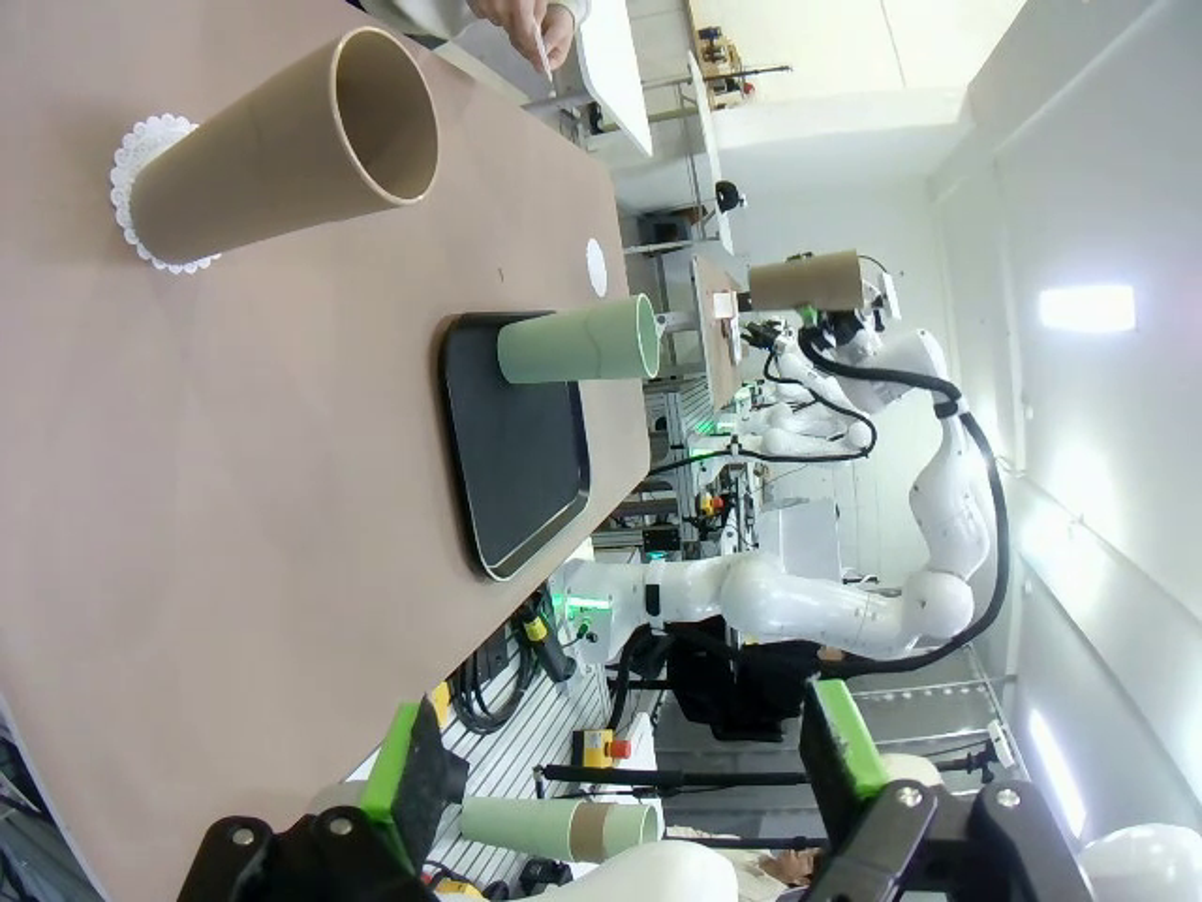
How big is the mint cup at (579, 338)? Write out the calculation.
Real size ~ 17.0 cm
Edges: (497, 342), (657, 336)
Size in the image = sqrt((657 - 497)**2 + (342 - 336)**2) = 160 px
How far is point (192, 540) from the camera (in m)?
0.33
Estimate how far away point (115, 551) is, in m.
0.28
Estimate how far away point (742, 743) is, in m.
4.08
